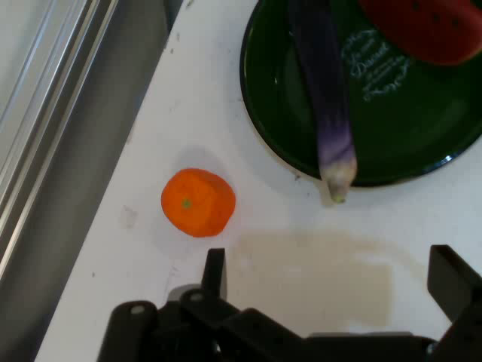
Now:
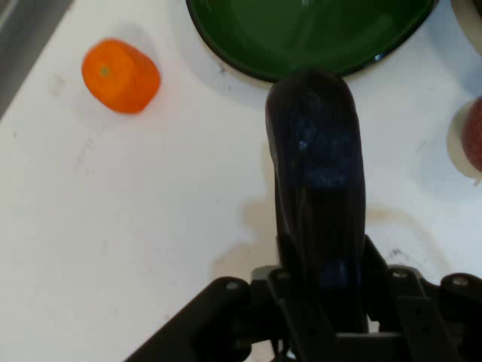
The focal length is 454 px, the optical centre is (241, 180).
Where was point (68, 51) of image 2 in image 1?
[135, 182]
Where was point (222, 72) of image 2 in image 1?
[297, 179]
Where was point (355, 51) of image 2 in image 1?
[434, 142]
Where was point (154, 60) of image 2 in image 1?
[223, 178]
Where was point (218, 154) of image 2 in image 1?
[310, 263]
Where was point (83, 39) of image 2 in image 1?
[148, 168]
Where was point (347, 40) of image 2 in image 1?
[422, 131]
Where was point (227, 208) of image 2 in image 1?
[333, 319]
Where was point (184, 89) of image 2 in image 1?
[261, 202]
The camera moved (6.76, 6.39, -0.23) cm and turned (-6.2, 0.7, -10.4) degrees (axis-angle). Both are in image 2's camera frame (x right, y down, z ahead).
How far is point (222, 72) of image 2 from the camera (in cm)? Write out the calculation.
Match in image 1: (297, 179)
Lens distortion: small
Corrected for the turn = (297, 179) rotated by (6.2, -0.7, 10.4) degrees = (295, 140)
Disparity in x = 295 - 222 = 73 px
Pixels from centre = 295 - 241 = 54 px
Depth = (focal length × move right - pixels from centre × move ahead) / disparity = (454 × 6.76 - 54 × (-0.23)) / 73 = (3069.04 - (-12.42)) / 73 = 3081.46 / 73 = 42.2 cm
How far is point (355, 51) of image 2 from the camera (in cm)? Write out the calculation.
Match in image 1: (434, 142)
Lens distortion: small
Corrected for the turn = (434, 142) rotated by (6.2, -0.7, 10.4) degrees = (438, 128)
Disparity in x = 438 - 355 = 83 px
Pixels from centre = 438 - 241 = 197 px
Depth = (focal length × move right - pixels from centre × move ahead) / disparity = (454 × 6.76 - 197 × (-0.23)) / 83 = (3069.04 - (-45.31)) / 83 = 3114.35 / 83 = 37.5 cm
